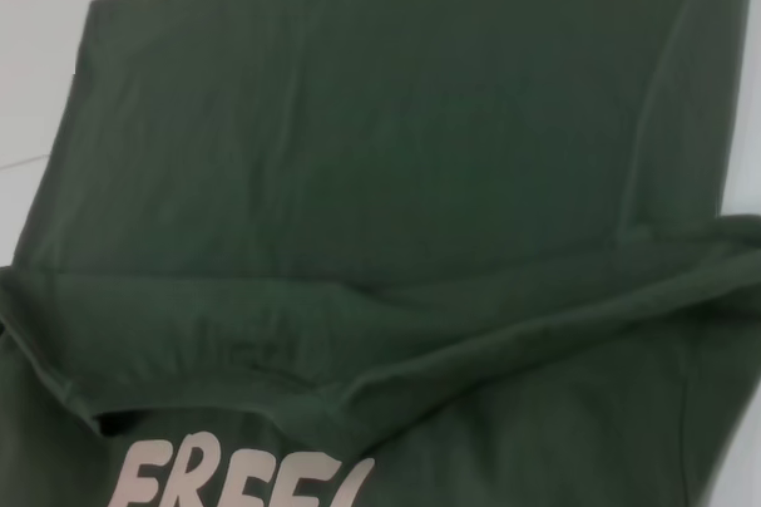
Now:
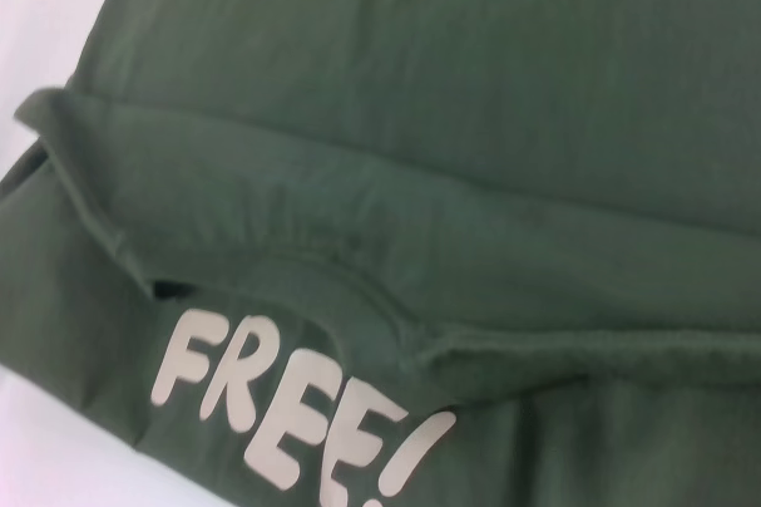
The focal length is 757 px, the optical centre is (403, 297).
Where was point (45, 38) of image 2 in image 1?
out of view
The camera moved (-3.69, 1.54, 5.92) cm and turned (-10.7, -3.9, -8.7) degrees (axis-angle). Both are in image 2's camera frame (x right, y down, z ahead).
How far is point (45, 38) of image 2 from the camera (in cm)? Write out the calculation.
In image 1: out of view, so can't triangulate
Depth by eye ≈ 55.2 cm
